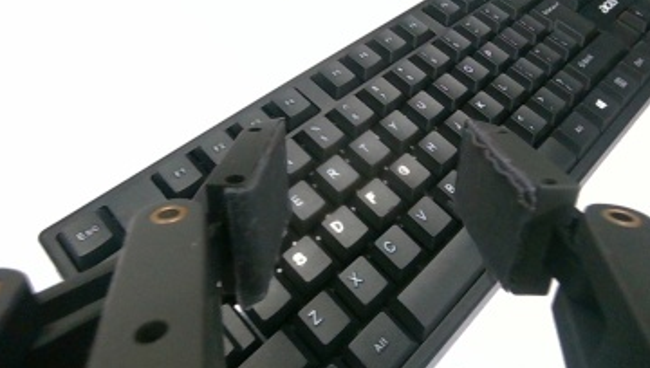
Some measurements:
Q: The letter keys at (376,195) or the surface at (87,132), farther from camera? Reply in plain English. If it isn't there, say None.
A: Out of the letter keys at (376,195) and the surface at (87,132), the one further from the camera is the surface at (87,132).
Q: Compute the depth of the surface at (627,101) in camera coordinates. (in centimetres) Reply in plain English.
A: Looking through the camera, the surface at (627,101) is about 19.3 cm away.
